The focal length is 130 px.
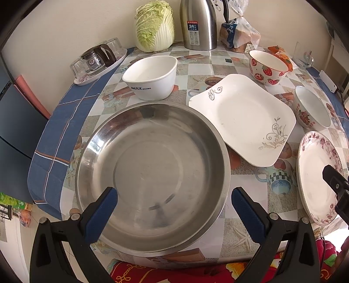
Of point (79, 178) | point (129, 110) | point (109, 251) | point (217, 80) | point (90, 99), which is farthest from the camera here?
point (90, 99)

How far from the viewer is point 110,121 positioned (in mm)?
220

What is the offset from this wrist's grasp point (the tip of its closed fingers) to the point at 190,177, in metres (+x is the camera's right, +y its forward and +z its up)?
(0.024, 0.055, -0.005)

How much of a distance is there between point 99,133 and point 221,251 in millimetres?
271

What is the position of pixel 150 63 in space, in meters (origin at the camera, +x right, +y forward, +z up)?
(-0.056, 0.268, 0.205)

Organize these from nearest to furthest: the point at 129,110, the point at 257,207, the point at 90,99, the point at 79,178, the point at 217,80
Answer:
the point at 257,207 < the point at 79,178 < the point at 129,110 < the point at 217,80 < the point at 90,99

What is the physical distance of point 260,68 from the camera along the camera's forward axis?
0.22m

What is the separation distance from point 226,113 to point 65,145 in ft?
1.26

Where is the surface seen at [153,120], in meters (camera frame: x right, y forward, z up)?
(-0.038, 0.237, 0.053)

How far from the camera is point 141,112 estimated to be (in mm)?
230

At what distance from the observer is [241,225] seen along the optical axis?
14.3 centimetres

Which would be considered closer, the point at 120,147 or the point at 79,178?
the point at 79,178

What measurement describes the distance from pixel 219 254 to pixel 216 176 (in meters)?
0.11

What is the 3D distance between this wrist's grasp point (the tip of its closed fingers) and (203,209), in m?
0.06

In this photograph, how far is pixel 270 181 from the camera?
6.26 inches

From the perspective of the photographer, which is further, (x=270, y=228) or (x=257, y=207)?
(x=257, y=207)

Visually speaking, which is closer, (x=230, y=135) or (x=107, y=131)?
(x=230, y=135)

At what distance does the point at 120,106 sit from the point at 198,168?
225 mm

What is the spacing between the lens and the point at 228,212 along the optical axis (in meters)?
0.15

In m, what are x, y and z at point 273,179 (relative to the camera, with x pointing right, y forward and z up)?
(0.152, 0.160, -0.045)

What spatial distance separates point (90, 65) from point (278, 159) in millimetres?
615

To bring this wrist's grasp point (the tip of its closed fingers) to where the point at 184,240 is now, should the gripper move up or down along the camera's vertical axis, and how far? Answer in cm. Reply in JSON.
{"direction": "down", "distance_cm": 6.6}

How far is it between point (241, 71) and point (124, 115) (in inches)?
12.56

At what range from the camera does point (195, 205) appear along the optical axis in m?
0.17

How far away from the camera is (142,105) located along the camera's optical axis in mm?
222

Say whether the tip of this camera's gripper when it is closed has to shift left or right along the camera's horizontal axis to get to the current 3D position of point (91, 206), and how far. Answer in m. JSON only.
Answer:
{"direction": "left", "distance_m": 0.056}

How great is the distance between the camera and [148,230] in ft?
0.52
